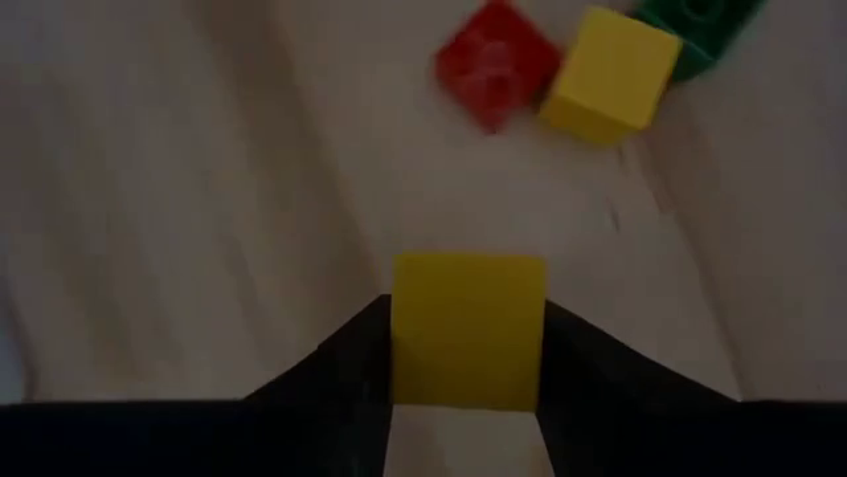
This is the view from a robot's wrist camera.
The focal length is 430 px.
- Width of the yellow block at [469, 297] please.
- Around 0.028 m, I'd say.
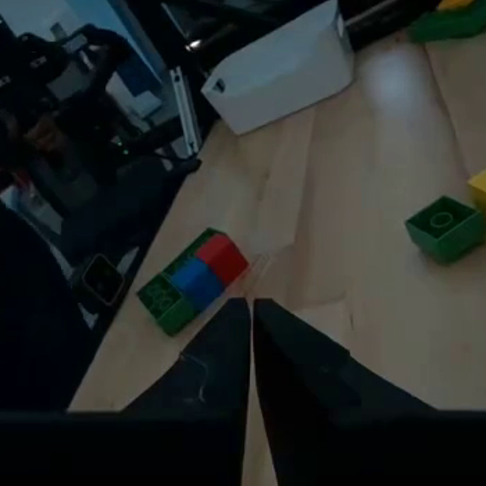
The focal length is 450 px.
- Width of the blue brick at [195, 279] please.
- Around 0.038 m, I'd say.
